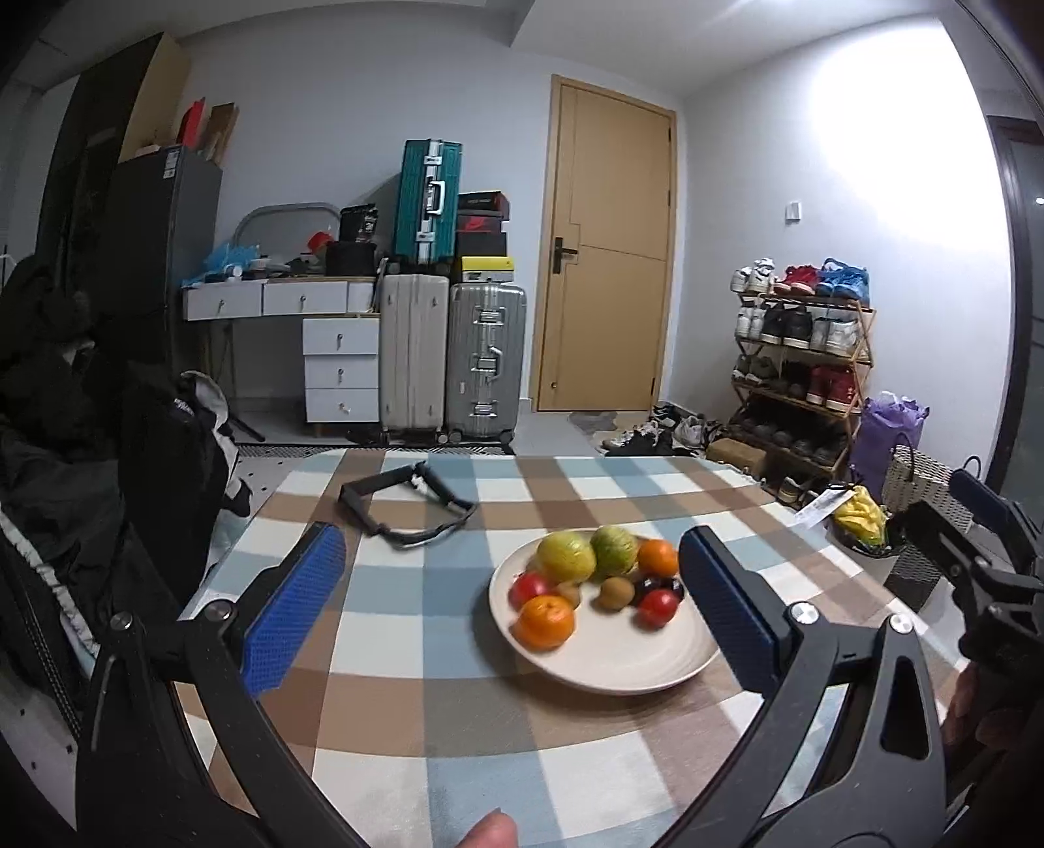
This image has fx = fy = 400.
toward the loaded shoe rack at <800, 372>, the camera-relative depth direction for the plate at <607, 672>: farther
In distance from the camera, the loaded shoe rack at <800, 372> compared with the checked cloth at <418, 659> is farther.
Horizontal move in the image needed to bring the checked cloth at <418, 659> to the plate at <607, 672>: right.
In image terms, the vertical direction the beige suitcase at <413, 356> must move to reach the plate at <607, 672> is down.
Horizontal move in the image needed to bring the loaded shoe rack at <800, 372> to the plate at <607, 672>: left.
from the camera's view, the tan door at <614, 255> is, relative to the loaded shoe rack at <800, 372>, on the left.
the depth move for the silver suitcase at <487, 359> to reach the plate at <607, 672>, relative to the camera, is closer
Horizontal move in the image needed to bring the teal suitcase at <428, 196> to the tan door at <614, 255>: right.
